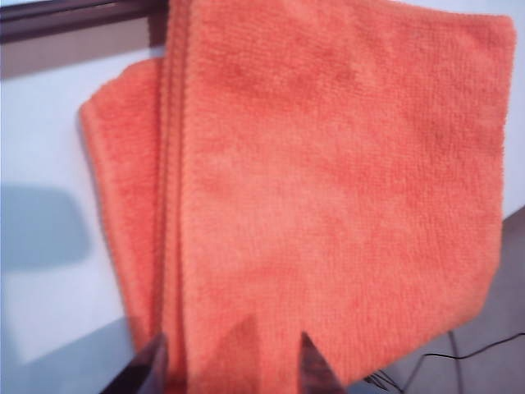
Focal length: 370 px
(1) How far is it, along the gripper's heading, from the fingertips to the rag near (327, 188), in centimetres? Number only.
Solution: 6.7
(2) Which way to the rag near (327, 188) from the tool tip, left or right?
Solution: right
